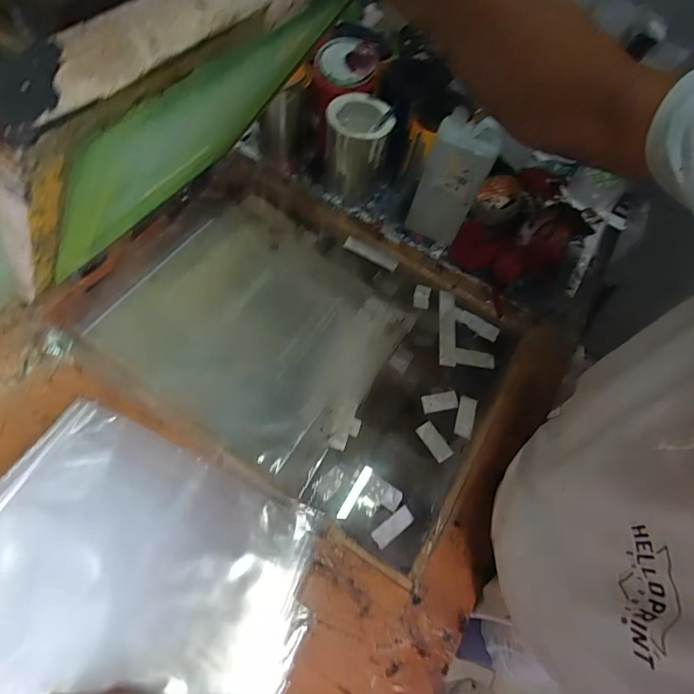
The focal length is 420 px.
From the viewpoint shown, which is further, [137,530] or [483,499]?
[483,499]

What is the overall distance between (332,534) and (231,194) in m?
0.588

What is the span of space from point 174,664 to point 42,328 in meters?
0.461

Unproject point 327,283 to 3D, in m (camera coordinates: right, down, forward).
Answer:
(-0.032, -0.105, 0.687)

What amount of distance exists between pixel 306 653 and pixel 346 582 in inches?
3.23

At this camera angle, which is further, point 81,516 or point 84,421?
point 84,421

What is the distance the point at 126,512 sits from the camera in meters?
0.492

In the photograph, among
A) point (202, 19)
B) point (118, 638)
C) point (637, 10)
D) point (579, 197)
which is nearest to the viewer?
point (202, 19)

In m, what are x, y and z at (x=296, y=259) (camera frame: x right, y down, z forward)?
(-0.084, -0.148, 0.704)

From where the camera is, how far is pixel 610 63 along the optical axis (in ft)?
2.335

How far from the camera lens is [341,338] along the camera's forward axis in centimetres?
65.5

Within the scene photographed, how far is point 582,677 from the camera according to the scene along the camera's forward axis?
258mm

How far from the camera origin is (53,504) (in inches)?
18.86

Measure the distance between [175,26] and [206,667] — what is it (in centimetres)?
56.1

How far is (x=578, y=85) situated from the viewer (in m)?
0.723

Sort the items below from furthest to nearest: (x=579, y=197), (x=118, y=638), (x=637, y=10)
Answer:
1. (x=579, y=197)
2. (x=637, y=10)
3. (x=118, y=638)

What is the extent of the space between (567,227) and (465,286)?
252mm

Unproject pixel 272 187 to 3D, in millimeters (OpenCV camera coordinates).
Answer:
(-132, -285, 746)

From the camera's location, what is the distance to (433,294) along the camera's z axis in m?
0.701

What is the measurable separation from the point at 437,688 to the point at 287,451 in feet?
1.028

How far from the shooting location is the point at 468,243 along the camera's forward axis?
0.742 m

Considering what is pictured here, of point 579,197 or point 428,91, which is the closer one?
point 428,91

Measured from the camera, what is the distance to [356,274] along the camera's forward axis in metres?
0.704
